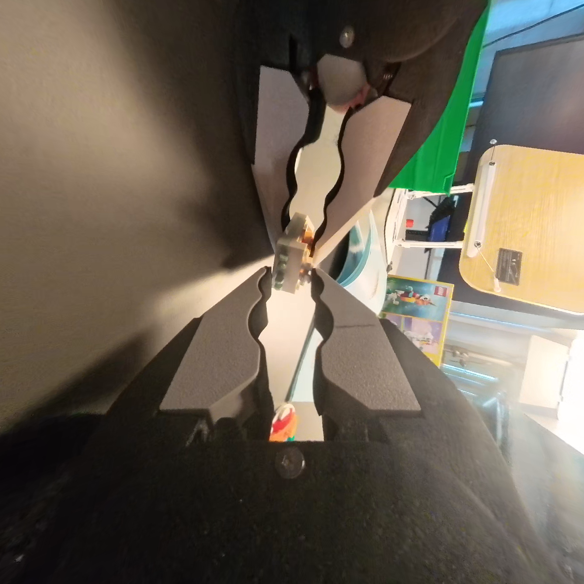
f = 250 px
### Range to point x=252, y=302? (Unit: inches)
4 inches

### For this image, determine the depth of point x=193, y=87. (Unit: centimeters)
10 centimeters

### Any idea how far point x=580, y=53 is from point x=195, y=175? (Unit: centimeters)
153 centimeters

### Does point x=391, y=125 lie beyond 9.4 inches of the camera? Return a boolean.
false

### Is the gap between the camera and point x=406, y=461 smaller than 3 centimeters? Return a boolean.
false

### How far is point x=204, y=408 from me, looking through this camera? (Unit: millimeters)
64 millimeters

